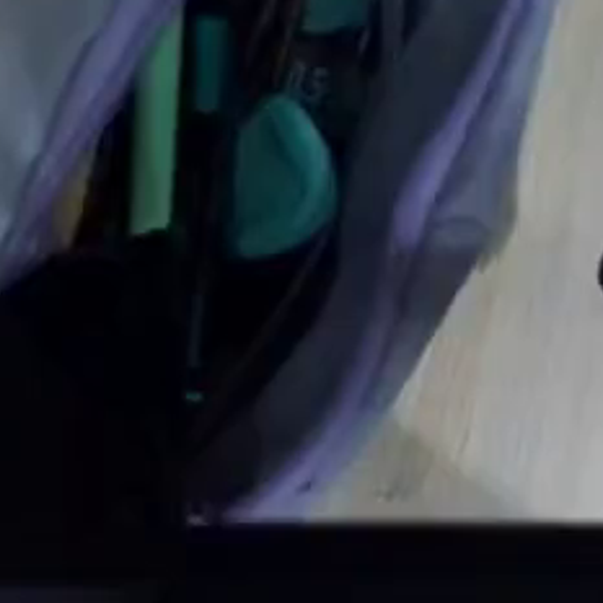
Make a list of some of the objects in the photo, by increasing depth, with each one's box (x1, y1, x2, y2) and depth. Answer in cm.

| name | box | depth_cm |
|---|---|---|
| teal plastic object | [192, 16, 230, 114] | 21.5 |
| teal plastic object | [230, 96, 339, 259] | 22.8 |

